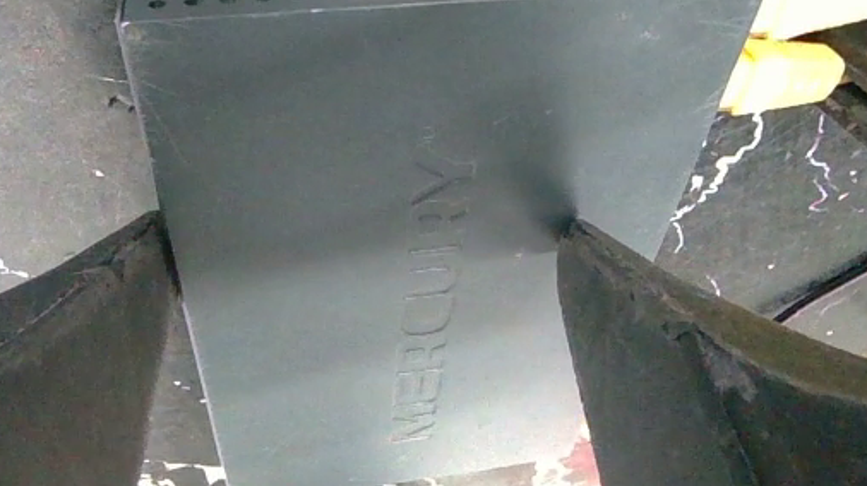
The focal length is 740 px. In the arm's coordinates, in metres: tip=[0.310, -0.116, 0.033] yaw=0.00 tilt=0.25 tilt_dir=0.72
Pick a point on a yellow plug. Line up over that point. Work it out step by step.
Yellow plug: at (787, 71)
Spot straight below the gripper: (370, 225)
Offset right in the image ≈ 0.082 m
Offset up in the image ≈ 0.027 m
Image right, in the arm's axes = (cos(yaw), sin(yaw)) = (cos(0.00), sin(0.00)) = (1.000, 0.000)
Image up, in the arm's axes = (-sin(yaw), cos(yaw)) = (0.000, 1.000)
Move = offset right * image right + offset up * image up = 0.082 * (1.000, 0.000) + 0.027 * (0.000, 1.000) = (0.082, 0.027) m
Goal = tip + move = (0.310, -0.116) + (0.082, 0.027) = (0.392, -0.089) m
Distance to move = sqrt(0.082^2 + 0.027^2) = 0.086 m
Lined up already (within 0.02 m)? 0.086 >= 0.02, so no
